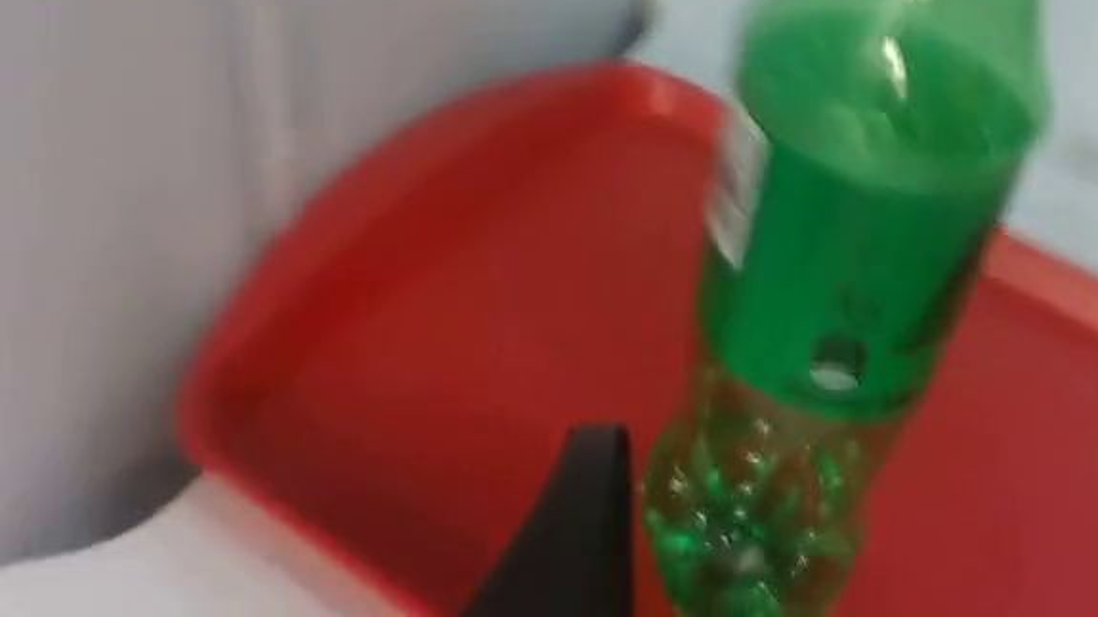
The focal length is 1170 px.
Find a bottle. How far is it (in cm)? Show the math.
Pixel: (860, 195)
Endpoints: (730, 125), (1013, 187)
Span in the image = √((1013 − 730)² + (187 − 125)²) = 290 px
Physical span ≈ 5.3 cm
Distance from the camera = focal length × physical span / span in the image = 1170 × 5.3 / 290 = 21.4 cm
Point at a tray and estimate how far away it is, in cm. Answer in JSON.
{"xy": [382, 331], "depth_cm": 37.9}
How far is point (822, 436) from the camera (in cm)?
25.0
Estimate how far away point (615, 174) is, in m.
0.458
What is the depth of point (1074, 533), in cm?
35.9
